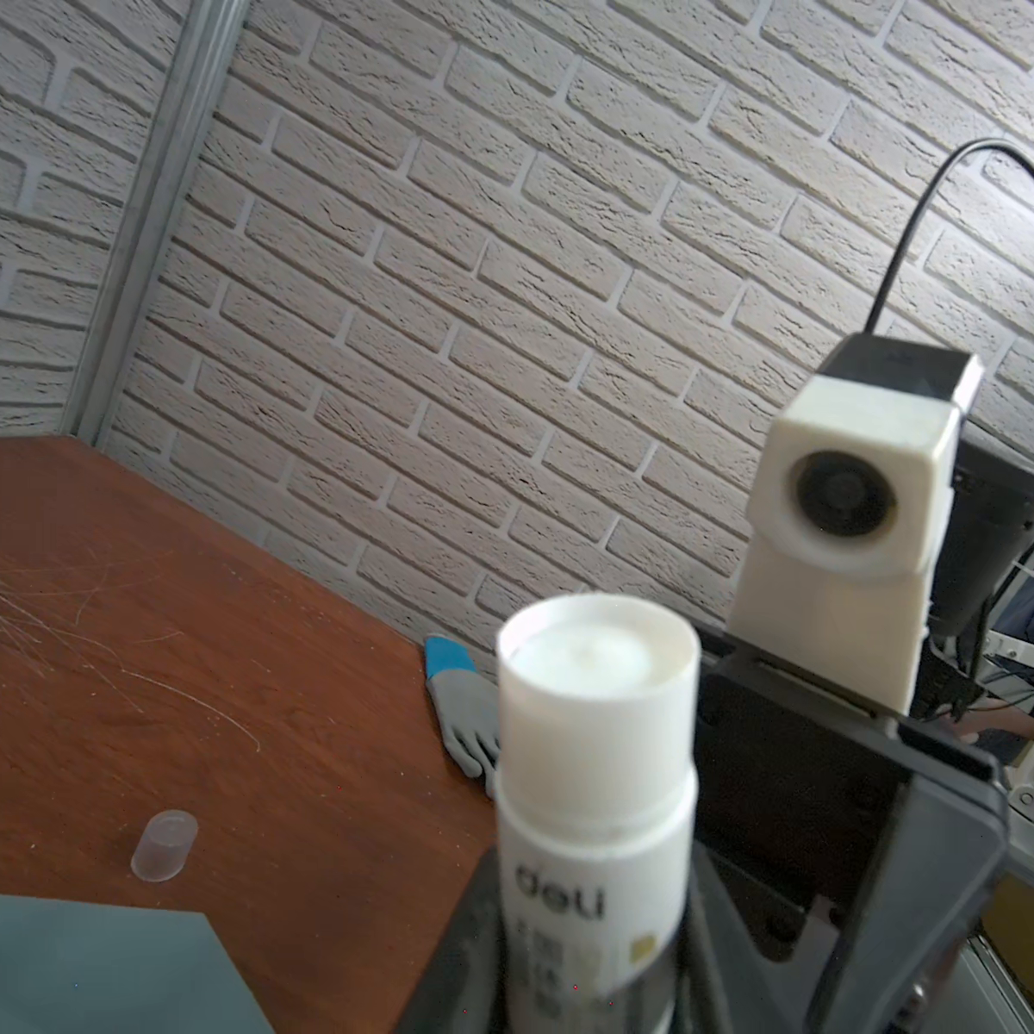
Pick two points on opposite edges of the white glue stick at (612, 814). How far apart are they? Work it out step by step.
Real span ≈ 2.3 cm
Endpoints: (497, 813), (692, 815)
Span in pixels = √((692 − 497)² + (815 − 813)²) = 195 px
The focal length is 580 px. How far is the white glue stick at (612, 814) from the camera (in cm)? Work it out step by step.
Distance = focal length × real span ÷ span in pixels = 580 × 2.3 ÷ 195 = 6.8 cm
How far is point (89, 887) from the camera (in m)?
0.31
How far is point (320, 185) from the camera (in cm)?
65.3
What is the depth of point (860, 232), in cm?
61.3
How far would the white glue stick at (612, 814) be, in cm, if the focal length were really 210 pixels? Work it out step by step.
Distance = focal length × real span ÷ span in pixels = 210 × 2.3 ÷ 195 = 2.5 cm
